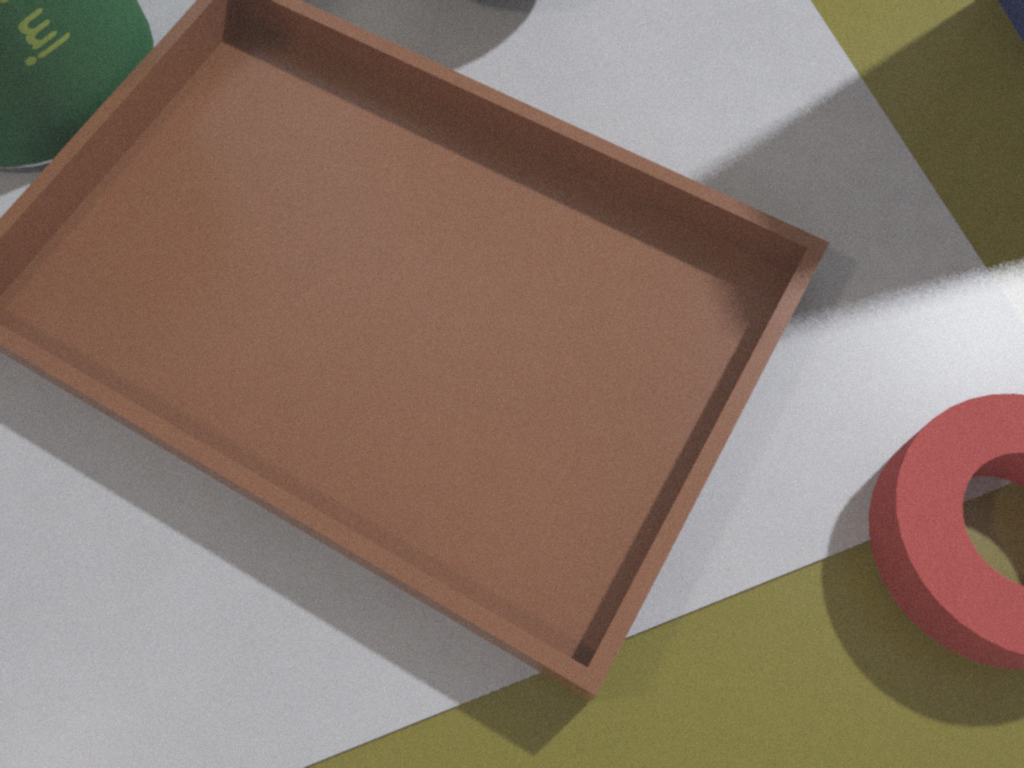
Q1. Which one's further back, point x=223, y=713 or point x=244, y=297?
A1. Point x=244, y=297 is farther.

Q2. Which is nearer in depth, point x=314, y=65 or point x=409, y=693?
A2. Point x=409, y=693 is closest.

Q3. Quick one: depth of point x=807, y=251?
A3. Estimated at 0.245 m.

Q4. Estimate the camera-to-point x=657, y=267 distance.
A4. About 0.261 m from the camera.

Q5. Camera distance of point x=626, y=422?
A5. 0.243 m or so.

